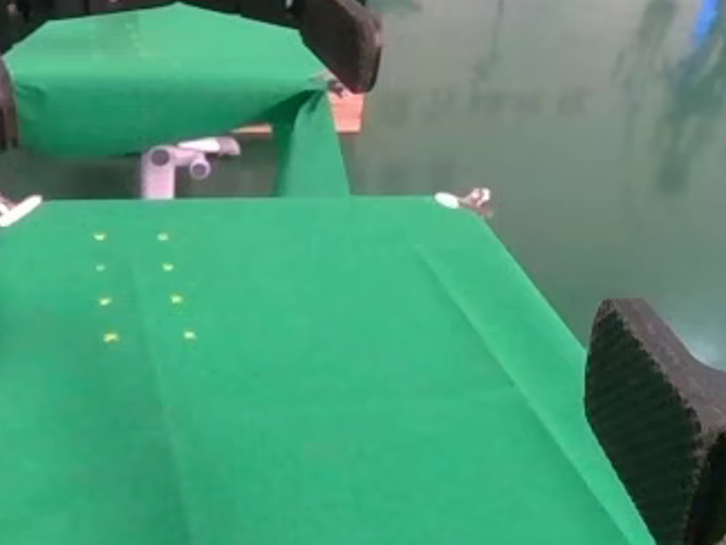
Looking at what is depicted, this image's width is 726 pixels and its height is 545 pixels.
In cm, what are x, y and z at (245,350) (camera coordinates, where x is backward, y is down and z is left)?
(-90.5, 7.3, 11.1)

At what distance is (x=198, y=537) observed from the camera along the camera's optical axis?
71.0 cm

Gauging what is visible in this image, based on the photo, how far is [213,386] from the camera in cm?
85.7

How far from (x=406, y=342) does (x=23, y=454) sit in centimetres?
37.4

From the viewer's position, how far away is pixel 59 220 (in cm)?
106.6

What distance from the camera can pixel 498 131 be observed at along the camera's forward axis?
278.2 centimetres

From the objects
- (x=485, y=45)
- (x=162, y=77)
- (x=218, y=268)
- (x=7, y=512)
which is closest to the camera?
(x=7, y=512)

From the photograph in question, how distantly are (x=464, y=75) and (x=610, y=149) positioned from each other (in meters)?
0.567

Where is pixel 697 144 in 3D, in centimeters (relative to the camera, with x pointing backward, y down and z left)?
(-279.5, -34.5, -89.0)

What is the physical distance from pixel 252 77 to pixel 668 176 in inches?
58.99

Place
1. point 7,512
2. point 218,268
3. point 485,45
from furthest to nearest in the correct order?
point 485,45 → point 218,268 → point 7,512

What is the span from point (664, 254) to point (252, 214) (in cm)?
142.5

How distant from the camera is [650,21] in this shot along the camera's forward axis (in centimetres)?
360.7

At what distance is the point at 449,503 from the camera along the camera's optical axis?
774 mm

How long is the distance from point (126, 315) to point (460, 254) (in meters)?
0.372

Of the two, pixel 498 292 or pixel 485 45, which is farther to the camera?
pixel 485 45

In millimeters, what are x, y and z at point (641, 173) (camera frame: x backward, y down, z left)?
(-2637, -253, -703)

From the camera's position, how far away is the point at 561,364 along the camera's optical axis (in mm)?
938

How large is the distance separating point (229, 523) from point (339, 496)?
3.57 inches

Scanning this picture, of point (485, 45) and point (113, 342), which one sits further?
point (485, 45)

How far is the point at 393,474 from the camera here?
791 millimetres

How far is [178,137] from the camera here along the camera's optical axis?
148.3 cm

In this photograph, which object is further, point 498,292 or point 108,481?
point 498,292
